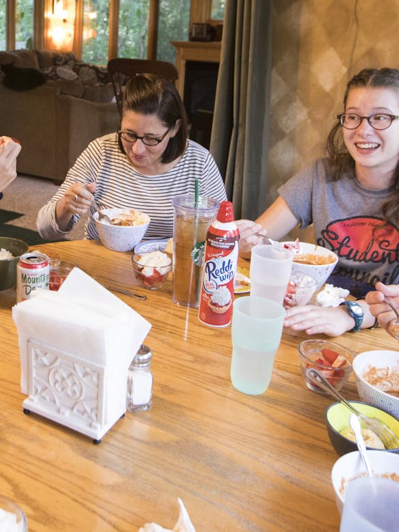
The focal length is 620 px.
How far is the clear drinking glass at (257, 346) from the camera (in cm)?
116.2
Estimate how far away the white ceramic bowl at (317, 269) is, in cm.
155.1
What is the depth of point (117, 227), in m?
1.875
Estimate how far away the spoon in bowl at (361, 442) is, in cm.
92.8
